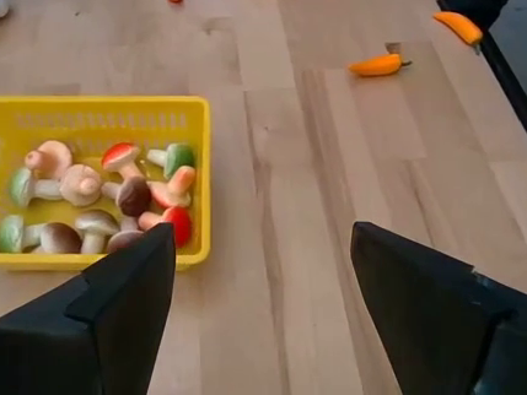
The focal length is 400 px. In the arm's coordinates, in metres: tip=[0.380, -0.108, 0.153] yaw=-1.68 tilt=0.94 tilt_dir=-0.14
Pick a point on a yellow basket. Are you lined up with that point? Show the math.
Yellow basket: pixel (92, 123)
Going straight down, the gripper lands at: (233, 352)
Gap right in the image ≈ -0.100 m
Gap up in the image ≈ 0.138 m
Image right, in the arm's axes = (cos(yaw), sin(yaw)) = (cos(-1.68), sin(-1.68)) = (-0.109, -0.994)
Image up, in the arm's axes = (-sin(yaw), cos(yaw)) = (0.994, -0.109)
Move = gap right × image right + gap up × image up = -0.100 × (-0.109, -0.994) + 0.138 × (0.994, -0.109) = (0.148, 0.084) m
Target = tip + move = (0.380, -0.108) + (0.148, 0.084) = (0.528, -0.024) m
Length of the move = √(0.148² + 0.084²) = 0.170 m
Lined up (within 0.02 m)? 0.170 ≥ 0.02, so no
